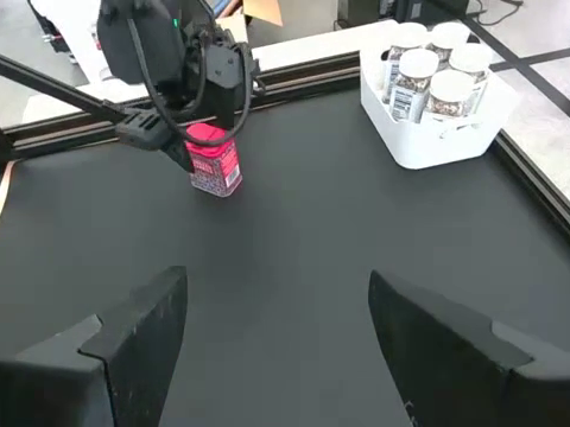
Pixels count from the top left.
In a 180-degree rotated copy of this photo, is the gripper to the left of the lid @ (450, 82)?
[A] no
[B] yes
Answer:
[A]
Does dragging the lid leftward take it away from the middle of the image?
[A] yes
[B] no
Answer:
[B]
